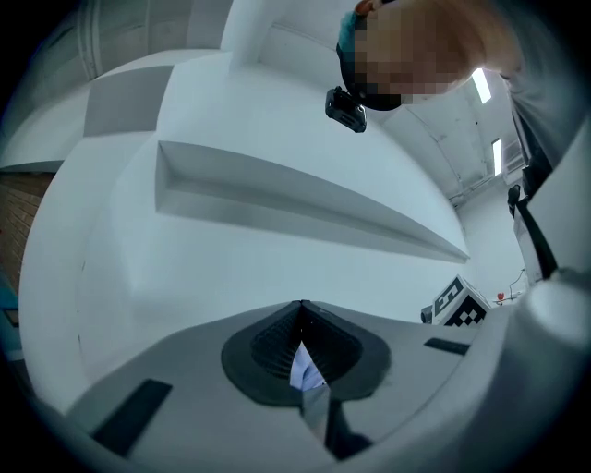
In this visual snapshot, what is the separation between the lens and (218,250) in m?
0.378

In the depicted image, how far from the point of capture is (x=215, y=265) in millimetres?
360

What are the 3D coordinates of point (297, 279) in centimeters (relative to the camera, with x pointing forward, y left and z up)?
(44.8, -0.2, -14.8)

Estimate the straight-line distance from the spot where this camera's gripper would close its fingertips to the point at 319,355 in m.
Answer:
0.045

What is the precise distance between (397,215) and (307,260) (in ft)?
1.687

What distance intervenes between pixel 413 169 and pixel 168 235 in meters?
1.766

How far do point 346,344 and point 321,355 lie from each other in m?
0.035

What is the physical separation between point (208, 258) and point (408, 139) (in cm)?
247.4

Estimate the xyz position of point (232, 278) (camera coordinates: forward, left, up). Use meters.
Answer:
(0.368, 0.186, -0.125)

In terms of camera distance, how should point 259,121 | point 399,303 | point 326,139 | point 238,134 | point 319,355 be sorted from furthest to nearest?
point 399,303
point 326,139
point 259,121
point 238,134
point 319,355

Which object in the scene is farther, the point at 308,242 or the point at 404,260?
the point at 404,260

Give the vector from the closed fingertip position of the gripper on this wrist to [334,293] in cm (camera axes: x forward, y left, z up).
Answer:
(37.4, -13.1, -16.4)

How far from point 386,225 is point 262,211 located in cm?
68.3

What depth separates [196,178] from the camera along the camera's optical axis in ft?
1.329

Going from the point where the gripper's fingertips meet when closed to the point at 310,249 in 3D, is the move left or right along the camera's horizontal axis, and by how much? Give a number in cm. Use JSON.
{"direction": "right", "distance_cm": 4.1}

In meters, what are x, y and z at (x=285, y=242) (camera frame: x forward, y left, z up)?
(0.477, 0.040, -0.027)

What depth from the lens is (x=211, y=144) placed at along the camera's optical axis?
303mm

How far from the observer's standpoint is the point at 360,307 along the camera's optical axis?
0.508 metres

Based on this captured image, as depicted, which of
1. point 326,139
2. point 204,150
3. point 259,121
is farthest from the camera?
point 326,139

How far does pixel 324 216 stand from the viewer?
58.9cm

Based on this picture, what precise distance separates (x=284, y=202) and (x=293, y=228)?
10.9 cm

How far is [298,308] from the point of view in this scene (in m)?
0.098

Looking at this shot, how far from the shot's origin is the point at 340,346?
0.212ft

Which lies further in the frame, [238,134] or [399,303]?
[399,303]

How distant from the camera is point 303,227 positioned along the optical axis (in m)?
0.527

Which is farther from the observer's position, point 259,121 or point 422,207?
point 422,207

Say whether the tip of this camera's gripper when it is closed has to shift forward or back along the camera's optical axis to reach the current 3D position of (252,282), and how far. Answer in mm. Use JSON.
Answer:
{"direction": "forward", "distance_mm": 278}
